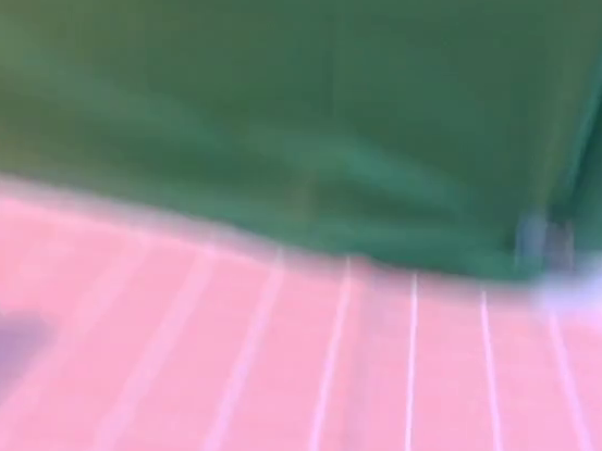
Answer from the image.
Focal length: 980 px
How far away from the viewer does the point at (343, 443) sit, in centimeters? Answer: Roughly 45.6 cm from the viewpoint.
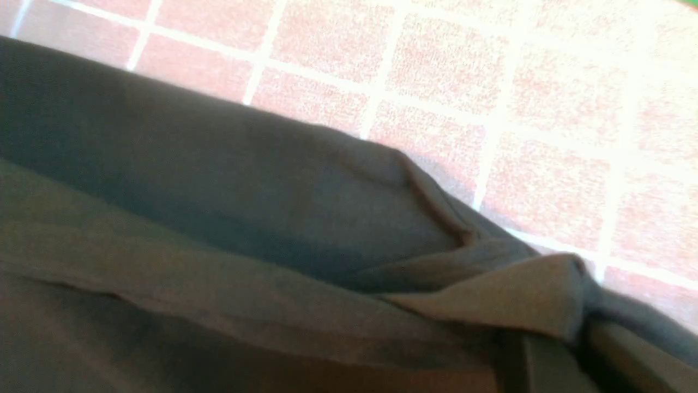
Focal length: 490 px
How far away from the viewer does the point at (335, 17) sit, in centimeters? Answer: Roughly 18.6 cm from the viewpoint.
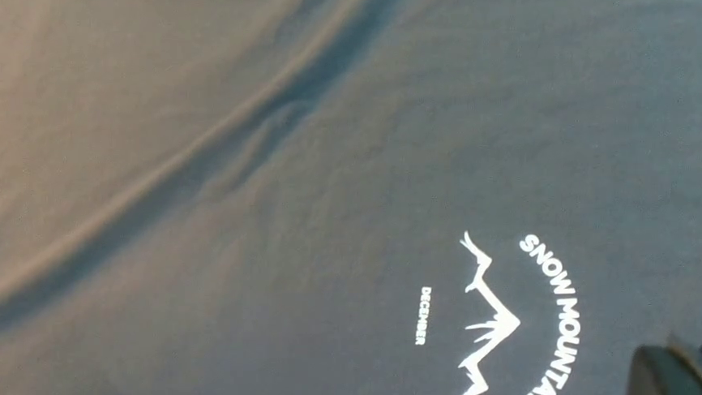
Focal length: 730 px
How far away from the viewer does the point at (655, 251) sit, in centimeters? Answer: Roughly 33.5 cm from the viewpoint.
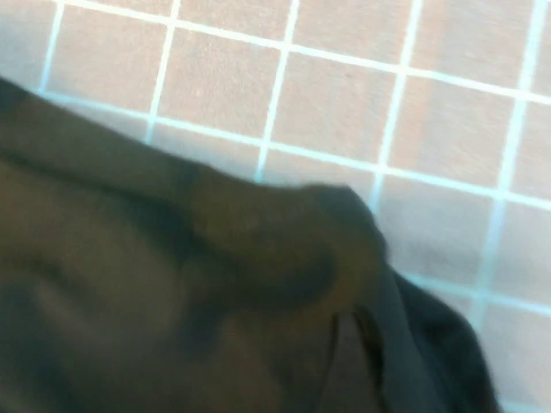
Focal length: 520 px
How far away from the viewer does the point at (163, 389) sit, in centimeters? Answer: Roughly 20.9 cm from the viewpoint.
